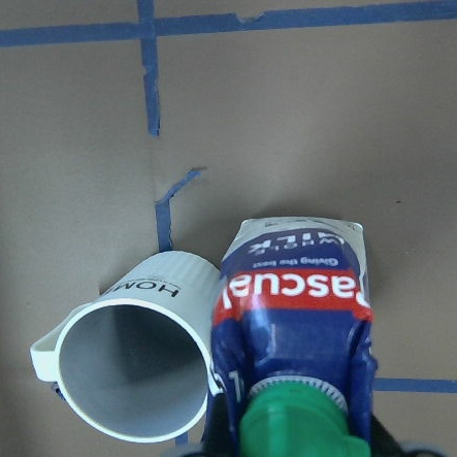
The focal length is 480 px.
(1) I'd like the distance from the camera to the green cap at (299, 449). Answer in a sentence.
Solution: Seen from the camera, the green cap at (299, 449) lies at a depth of 11.9 cm.
